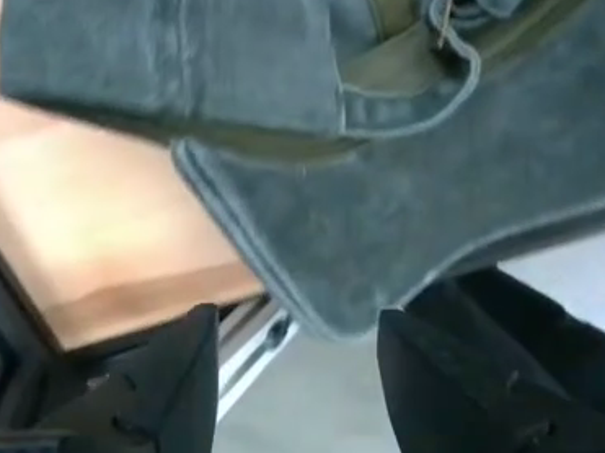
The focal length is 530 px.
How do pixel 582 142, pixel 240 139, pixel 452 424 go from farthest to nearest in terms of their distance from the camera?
pixel 582 142, pixel 240 139, pixel 452 424

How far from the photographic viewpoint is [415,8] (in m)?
0.17

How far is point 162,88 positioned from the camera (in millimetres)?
102

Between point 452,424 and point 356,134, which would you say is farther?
point 356,134

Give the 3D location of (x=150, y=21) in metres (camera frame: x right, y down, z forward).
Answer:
(-0.029, -0.039, 0.099)

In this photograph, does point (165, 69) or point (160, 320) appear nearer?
point (165, 69)

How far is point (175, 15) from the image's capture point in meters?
0.10

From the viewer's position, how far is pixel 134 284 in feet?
0.69

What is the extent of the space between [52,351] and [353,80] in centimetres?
16.3

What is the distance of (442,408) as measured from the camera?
7.9 cm

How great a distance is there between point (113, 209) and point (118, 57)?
0.11 m

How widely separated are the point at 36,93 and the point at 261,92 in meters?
0.05

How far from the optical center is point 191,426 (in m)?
0.08

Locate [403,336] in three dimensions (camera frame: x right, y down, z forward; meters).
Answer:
(0.017, 0.019, 0.092)

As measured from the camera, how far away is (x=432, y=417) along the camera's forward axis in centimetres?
8.3

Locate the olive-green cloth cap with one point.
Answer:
(416, 153)

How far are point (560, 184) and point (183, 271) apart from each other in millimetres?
139

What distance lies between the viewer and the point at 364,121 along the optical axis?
0.15 m
